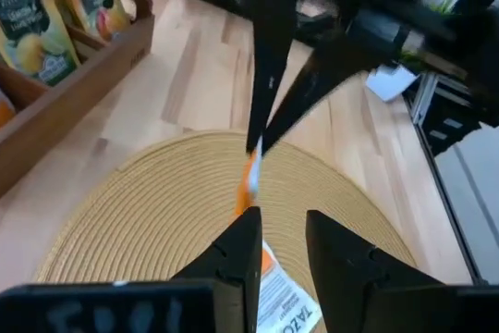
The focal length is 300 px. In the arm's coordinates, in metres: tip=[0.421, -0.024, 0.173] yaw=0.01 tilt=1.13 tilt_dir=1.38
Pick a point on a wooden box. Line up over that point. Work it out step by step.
Wooden box: pixel (53, 106)
Going straight down, the gripper lands at: (192, 329)
Gap right in the picture ~ -0.142 m
Gap up in the picture ~ 0.129 m
Picture right, in the arm's axes = (cos(yaw), sin(yaw)) = (cos(0.01), sin(0.01)) = (1.000, 0.010)
Picture up, in the arm's axes = (-sin(yaw), cos(yaw)) = (-0.010, 1.000)
Move = gap right * picture right + gap up * picture up = -0.142 * (1.000, 0.010) + 0.129 * (-0.010, 1.000) = (-0.143, 0.128) m
Target = tip + move = (0.421, -0.024) + (-0.143, 0.128) = (0.278, 0.104) m
Length of the move = sqrt((-0.143)**2 + 0.128**2) = 0.192 m
Lined up before moving (within 0.02 m)? 0.192 >= 0.02, so no
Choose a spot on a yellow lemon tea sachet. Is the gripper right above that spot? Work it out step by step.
Yellow lemon tea sachet: pixel (22, 22)
Going straight down, the gripper lands at: (192, 329)
Gap right in the picture ~ -0.182 m
Gap up in the picture ~ 0.181 m
Picture right, in the arm's axes = (cos(yaw), sin(yaw)) = (cos(0.01), sin(0.01)) = (1.000, 0.010)
Picture up, in the arm's axes = (-sin(yaw), cos(yaw)) = (-0.010, 1.000)
Move = gap right * picture right + gap up * picture up = -0.182 * (1.000, 0.010) + 0.181 * (-0.010, 1.000) = (-0.184, 0.179) m
Target = tip + move = (0.421, -0.024) + (-0.184, 0.179) = (0.237, 0.155) m
Length of the move = sqrt((-0.184)**2 + 0.179**2) = 0.257 m
Lined up (within 0.02 m)? 0.257 >= 0.02, so no
